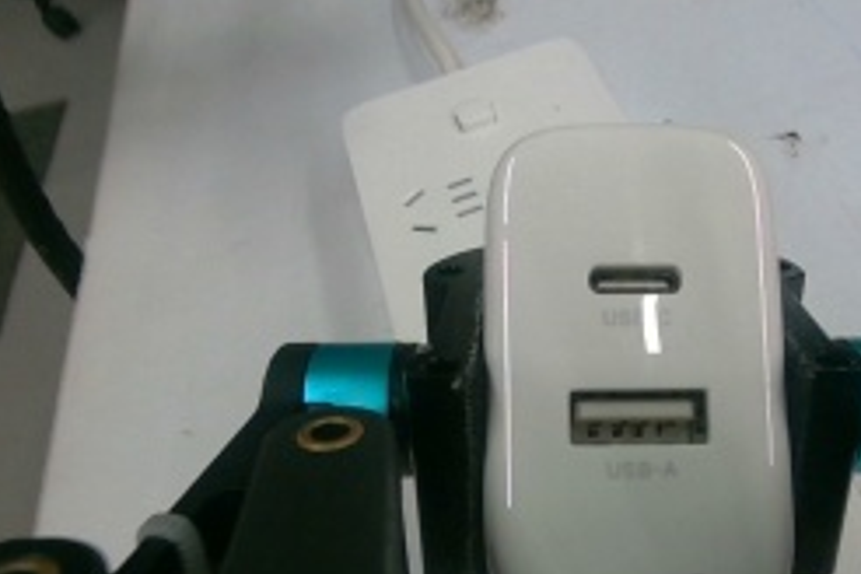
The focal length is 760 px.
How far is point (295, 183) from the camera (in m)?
0.29
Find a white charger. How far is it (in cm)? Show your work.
Location: (635, 449)
Edges: (491, 379), (778, 379)
Apparent size = 778 - 491 = 287 px
Physical size: about 3.3 cm
Distance from the camera = focal length * physical size / apparent size = 760 * 3.3 / 287 = 8.7 cm
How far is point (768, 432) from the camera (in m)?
0.09
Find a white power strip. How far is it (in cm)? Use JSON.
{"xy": [428, 134], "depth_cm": 24.7}
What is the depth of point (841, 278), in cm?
22.7
